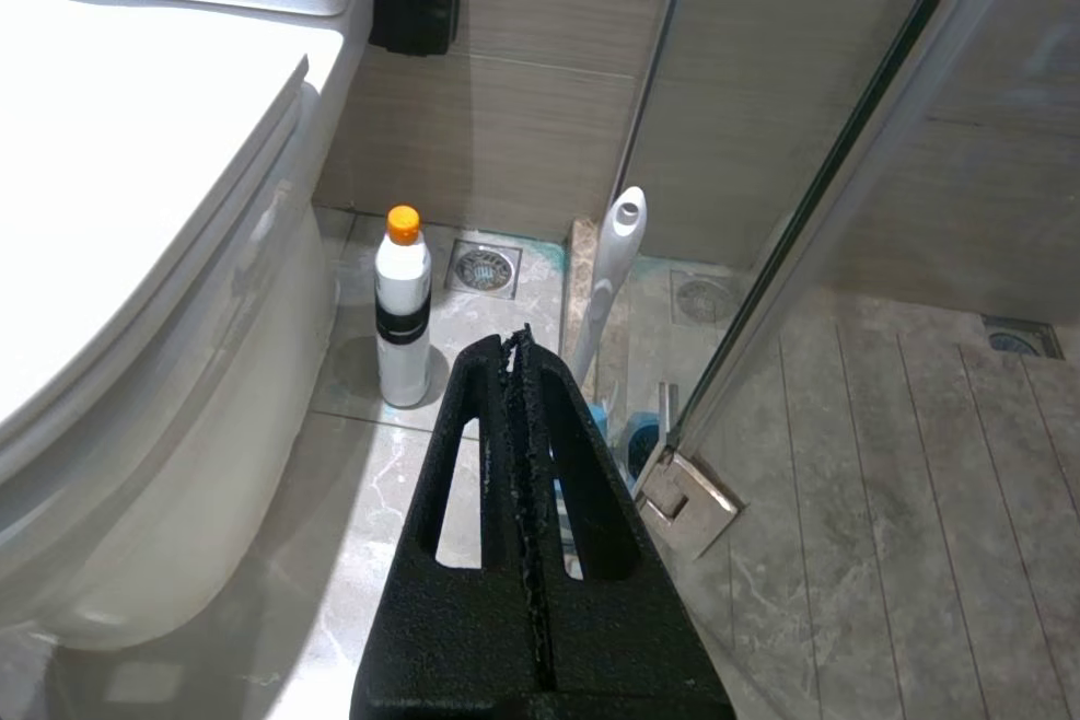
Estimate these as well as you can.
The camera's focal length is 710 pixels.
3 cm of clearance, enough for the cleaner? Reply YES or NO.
NO
